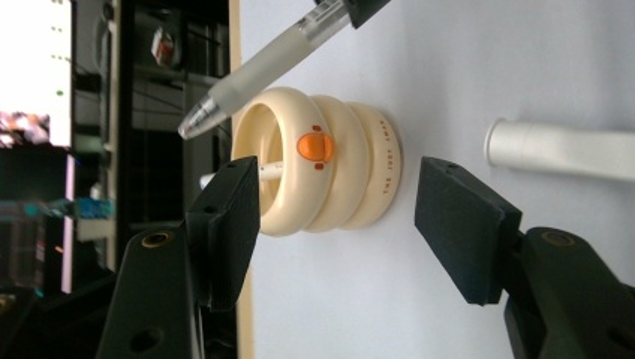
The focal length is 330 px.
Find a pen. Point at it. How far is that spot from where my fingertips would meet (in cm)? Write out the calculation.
Where the fingertips would meet: at (346, 185), depth: about 11.2 cm
Pen: at (292, 47), depth: about 11.5 cm
Forward = object depth - fingertip depth = 11.5 - 11.2 = 0.3 cm
Right of the fingertips: about -1.9 cm
Down from the fingertips: about -4.9 cm
Total distance = sqrt(forward^2 + right^2 + down^2) = sqrt(0.3^2 + (-1.9)^2 + (-4.9)^2) = 5.3 cm
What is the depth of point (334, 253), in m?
0.307
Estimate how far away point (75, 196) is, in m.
1.286
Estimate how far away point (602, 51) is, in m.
0.152
